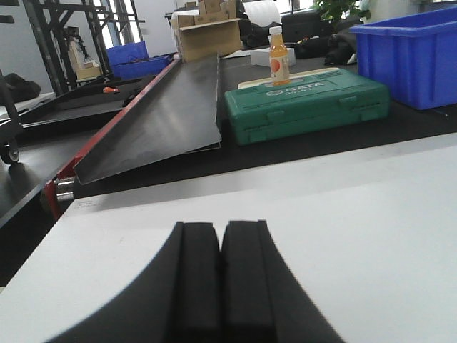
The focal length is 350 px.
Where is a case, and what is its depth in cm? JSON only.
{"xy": [306, 103], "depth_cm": 76.0}
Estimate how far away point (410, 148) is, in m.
0.70
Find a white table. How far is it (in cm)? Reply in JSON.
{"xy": [357, 207], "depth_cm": 55.0}
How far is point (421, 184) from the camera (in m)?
0.58
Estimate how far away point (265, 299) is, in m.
0.08
